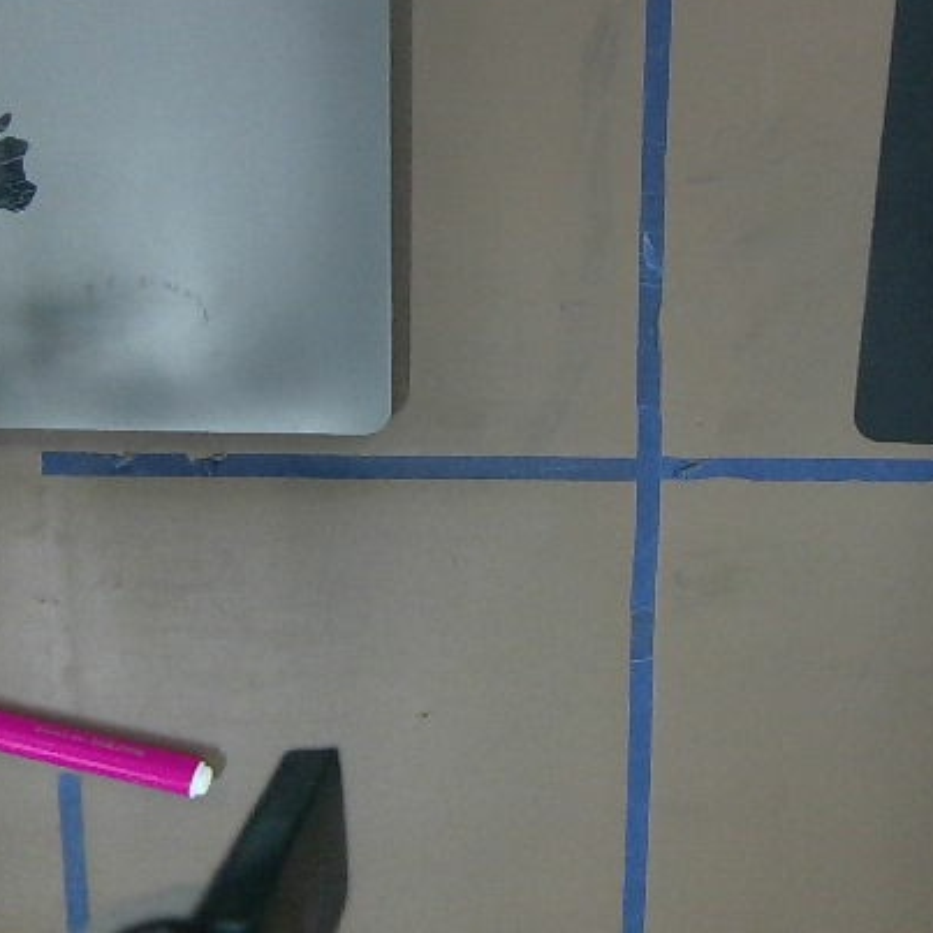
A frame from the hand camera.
Distance from the claw tips to the notebook is estimated at 362 millimeters.
